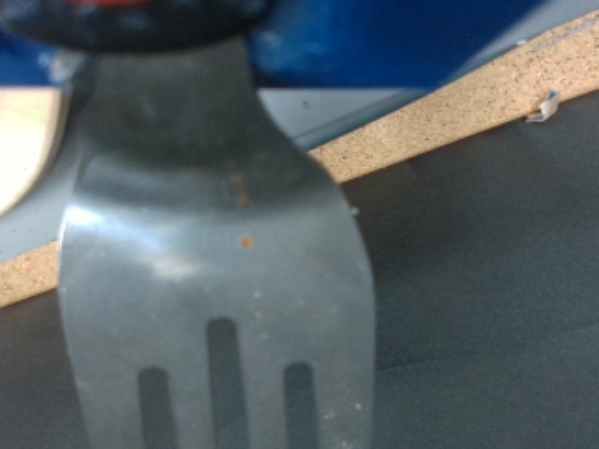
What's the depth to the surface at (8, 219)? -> 14.9 cm
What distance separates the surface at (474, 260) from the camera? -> 31.2 cm
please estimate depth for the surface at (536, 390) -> 23.7 cm
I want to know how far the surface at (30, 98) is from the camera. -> 11.5 cm
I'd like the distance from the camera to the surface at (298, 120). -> 14.0 cm
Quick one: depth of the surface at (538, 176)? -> 34.8 cm
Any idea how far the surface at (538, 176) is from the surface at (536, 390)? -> 15.4 cm
